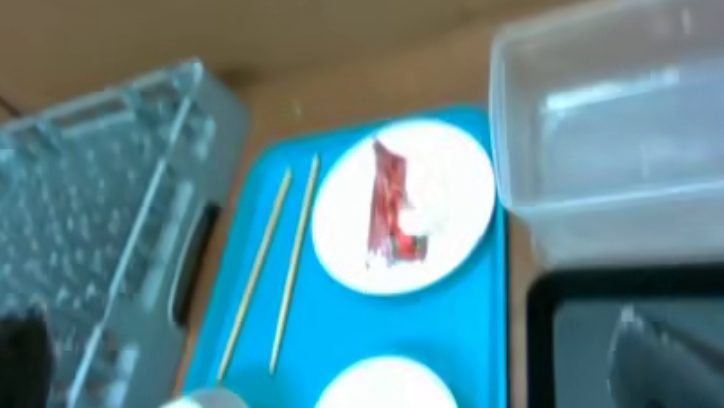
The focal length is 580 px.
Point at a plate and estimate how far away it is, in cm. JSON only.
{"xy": [444, 153], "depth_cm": 57.2}
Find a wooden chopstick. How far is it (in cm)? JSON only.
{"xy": [268, 234], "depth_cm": 63.4}
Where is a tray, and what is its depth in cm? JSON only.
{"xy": [439, 324], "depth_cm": 48.0}
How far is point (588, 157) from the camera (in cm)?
50.7
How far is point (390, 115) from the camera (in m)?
0.669
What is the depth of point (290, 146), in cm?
69.5
